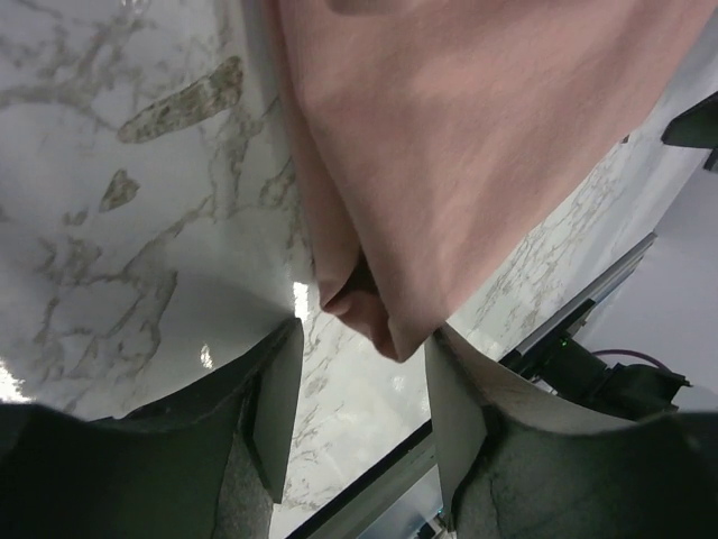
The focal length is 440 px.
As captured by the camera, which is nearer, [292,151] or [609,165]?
[292,151]

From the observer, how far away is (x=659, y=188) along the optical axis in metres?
0.463

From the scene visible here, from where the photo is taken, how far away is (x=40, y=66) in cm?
6.5

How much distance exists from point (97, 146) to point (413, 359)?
0.206m

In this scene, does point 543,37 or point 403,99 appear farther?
point 543,37

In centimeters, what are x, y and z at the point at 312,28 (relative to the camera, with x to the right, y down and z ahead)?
(-1.0, -4.5, 8.2)

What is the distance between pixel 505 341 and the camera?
0.392 metres

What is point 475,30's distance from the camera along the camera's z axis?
0.340 feet

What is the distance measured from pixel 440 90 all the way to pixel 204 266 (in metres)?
0.072

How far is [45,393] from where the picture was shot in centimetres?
9.9

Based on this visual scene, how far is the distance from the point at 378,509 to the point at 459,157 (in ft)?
1.312

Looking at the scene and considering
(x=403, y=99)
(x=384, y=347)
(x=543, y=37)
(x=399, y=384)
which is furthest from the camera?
(x=399, y=384)

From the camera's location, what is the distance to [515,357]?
0.461 metres

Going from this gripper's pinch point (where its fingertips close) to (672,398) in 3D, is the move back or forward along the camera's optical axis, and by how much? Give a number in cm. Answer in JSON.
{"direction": "forward", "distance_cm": 29.2}

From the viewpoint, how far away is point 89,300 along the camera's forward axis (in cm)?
9.3

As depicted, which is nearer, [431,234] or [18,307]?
[18,307]

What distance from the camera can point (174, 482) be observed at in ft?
0.179

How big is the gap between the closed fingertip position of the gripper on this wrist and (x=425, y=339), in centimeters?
2.2

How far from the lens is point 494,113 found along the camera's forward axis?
0.123 m

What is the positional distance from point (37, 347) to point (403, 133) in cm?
9.3

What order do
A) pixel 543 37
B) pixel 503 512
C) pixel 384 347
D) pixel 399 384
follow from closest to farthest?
pixel 503 512
pixel 543 37
pixel 384 347
pixel 399 384

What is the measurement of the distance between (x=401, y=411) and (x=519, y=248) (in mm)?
133

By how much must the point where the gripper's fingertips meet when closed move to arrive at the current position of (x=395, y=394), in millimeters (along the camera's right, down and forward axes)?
(20, 57, 119)

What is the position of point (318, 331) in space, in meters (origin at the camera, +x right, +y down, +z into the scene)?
(-0.018, 0.023, 0.164)

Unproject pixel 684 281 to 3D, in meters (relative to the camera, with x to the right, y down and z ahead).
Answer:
(0.500, 0.016, 0.681)

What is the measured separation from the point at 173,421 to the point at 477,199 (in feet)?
0.351

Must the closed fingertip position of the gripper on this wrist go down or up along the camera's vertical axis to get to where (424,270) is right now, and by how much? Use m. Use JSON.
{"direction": "up", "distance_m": 0.019}
